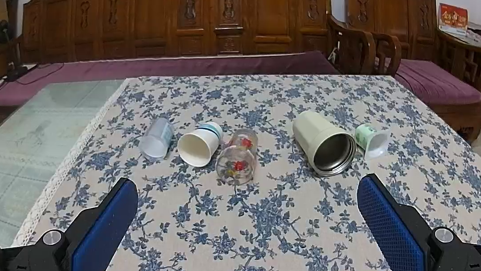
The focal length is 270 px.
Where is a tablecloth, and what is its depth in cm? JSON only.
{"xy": [249, 267], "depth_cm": 31.8}
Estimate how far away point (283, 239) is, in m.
0.363
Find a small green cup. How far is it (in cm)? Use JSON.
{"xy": [372, 139], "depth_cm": 51.2}
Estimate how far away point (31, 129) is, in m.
0.602
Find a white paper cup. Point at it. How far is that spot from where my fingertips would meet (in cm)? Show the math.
Where the fingertips would meet: pixel (247, 172), depth: about 13.1 cm
White paper cup: pixel (199, 143), depth: about 49.8 cm
Forward = object depth - fingertip depth = 49.8 - 13.1 = 36.7 cm
Right of the fingertips: about -9.1 cm
Down from the fingertips: about 4.4 cm
Total distance = sqrt(forward^2 + right^2 + down^2) = sqrt(36.7^2 + (-9.1)^2 + 4.4^2) = 38.1 cm
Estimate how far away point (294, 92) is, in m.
0.815
